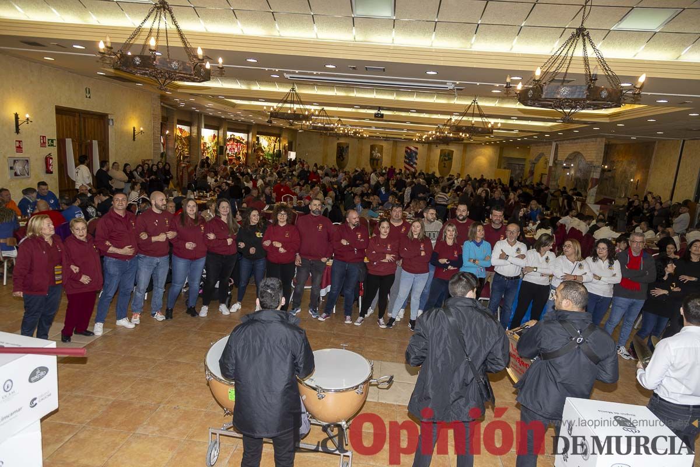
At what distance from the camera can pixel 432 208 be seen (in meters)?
7.25

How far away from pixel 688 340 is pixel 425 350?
5.50 ft

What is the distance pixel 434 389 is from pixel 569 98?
10.6ft

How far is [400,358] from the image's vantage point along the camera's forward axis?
516cm

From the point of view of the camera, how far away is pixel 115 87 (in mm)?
12719

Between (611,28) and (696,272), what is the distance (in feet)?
11.7

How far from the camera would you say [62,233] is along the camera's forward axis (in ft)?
20.0

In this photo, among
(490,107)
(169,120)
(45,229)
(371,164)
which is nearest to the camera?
(45,229)

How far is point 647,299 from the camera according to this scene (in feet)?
18.1

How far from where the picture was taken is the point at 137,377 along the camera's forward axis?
168 inches

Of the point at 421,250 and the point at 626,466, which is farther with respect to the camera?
the point at 421,250

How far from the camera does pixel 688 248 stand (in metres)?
5.31

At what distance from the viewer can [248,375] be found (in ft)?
8.04

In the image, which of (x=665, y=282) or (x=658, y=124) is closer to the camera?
(x=665, y=282)

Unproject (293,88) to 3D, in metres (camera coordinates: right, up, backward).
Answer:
(-1.49, 3.85, -11.36)

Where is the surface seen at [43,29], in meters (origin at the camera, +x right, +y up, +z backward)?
(-5.09, 3.39, -7.11)

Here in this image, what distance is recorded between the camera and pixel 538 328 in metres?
2.79

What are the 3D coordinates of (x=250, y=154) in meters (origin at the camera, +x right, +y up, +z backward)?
(-6.50, 5.13, -27.98)

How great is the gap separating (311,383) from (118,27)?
23.8ft

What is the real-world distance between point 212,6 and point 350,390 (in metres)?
6.10

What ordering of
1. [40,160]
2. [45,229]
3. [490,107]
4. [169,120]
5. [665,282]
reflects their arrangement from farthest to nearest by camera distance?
[169,120] → [490,107] → [40,160] → [665,282] → [45,229]

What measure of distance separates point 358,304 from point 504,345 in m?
4.33
